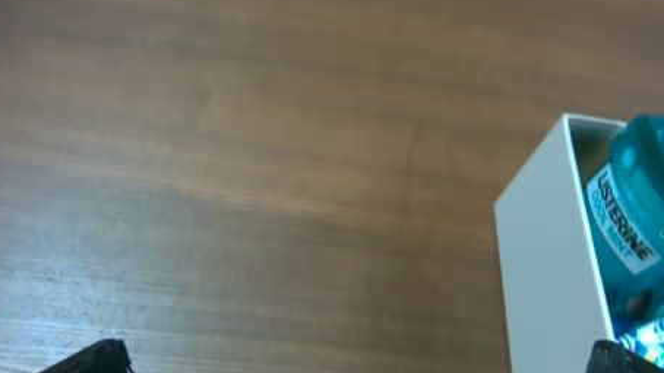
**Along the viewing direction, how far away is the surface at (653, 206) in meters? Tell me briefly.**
0.214 metres or so.

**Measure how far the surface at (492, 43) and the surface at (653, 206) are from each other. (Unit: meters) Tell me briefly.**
Estimated: 0.276 metres.

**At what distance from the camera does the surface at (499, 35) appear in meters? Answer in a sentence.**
The surface at (499, 35) sits about 0.456 metres away.

